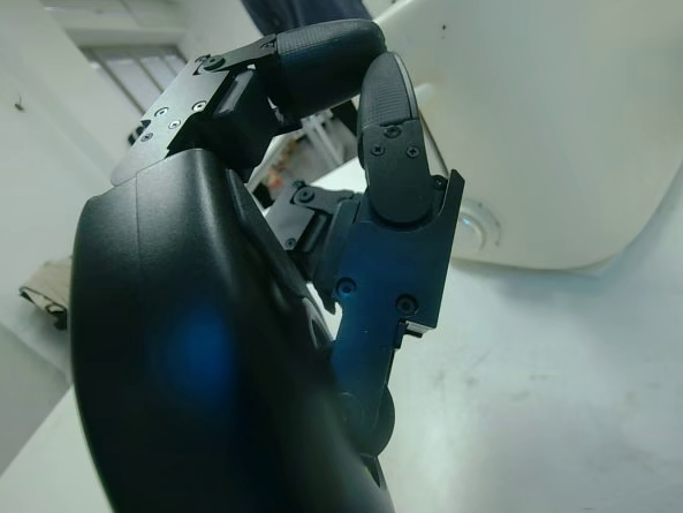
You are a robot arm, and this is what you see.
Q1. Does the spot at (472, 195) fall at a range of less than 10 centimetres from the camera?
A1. no

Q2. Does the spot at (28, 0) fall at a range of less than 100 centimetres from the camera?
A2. no

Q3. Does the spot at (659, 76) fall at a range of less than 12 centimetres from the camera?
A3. no

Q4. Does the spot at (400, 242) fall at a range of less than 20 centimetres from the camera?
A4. yes

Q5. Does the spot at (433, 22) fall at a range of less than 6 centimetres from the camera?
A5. no

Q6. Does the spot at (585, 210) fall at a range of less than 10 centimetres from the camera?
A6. no

